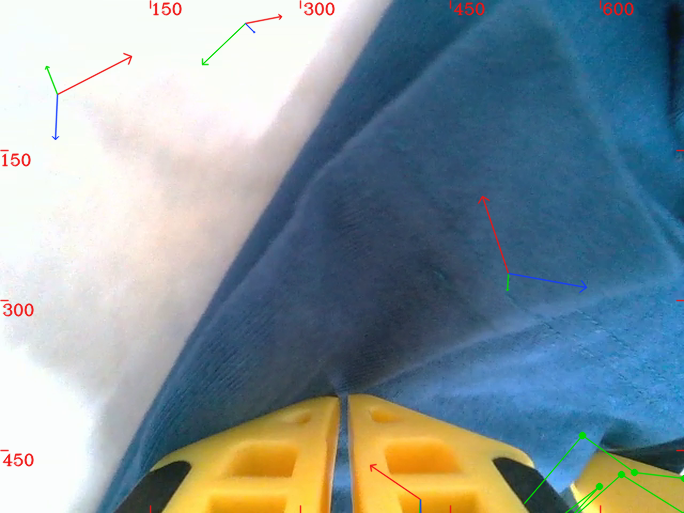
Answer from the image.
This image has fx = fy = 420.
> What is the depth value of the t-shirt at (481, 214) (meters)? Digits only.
0.084
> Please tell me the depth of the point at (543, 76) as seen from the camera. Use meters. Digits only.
0.078
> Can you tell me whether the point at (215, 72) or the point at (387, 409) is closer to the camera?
point at (215, 72)
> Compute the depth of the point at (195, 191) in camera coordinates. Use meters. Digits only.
0.063
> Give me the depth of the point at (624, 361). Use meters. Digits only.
0.111
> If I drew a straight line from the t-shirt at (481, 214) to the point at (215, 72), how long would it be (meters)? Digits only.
0.056
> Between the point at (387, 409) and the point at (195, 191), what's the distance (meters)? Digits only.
0.053
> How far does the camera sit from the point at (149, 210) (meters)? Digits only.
0.062
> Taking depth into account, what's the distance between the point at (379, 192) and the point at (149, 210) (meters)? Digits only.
0.039
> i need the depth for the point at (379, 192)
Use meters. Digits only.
0.076
